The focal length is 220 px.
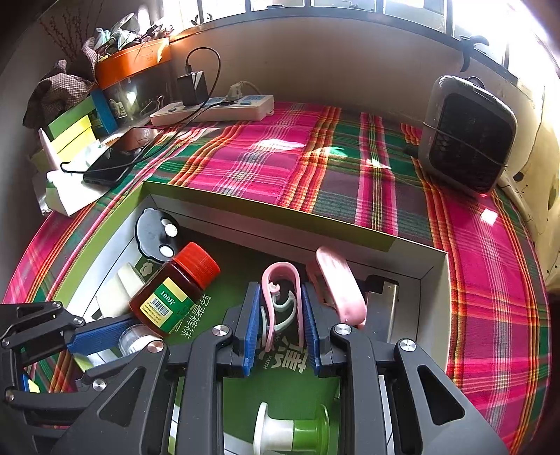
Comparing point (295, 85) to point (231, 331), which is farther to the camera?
point (295, 85)

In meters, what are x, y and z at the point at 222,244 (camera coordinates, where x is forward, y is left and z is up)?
(0.158, 0.042, -0.007)

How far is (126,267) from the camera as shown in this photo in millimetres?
122

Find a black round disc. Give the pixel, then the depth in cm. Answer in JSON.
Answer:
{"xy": [153, 234], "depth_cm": 13.5}

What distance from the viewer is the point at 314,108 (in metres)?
0.343

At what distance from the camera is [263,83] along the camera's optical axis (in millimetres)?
394

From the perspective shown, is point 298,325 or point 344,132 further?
point 344,132

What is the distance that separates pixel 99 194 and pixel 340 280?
0.303 meters

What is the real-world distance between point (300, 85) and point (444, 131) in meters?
0.318

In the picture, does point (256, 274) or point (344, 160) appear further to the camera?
point (344, 160)

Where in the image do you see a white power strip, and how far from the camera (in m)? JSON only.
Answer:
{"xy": [213, 108], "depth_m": 0.309}

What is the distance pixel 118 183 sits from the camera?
0.223m

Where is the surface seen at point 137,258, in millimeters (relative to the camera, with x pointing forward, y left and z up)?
(152, 119, -20)

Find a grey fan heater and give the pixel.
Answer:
(469,139)

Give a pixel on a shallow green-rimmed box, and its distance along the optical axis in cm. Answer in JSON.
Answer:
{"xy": [244, 207], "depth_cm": 14.0}

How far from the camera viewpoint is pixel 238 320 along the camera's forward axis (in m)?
0.086

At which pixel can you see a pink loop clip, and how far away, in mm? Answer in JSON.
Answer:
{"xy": [281, 276], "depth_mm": 123}

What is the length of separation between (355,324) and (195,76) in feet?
1.425

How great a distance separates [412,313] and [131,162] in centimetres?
35.9

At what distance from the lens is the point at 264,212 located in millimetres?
137

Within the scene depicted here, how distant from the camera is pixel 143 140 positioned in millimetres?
285

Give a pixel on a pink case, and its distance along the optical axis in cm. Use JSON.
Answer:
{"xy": [339, 286], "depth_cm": 10.8}

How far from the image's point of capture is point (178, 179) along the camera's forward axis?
0.218 metres
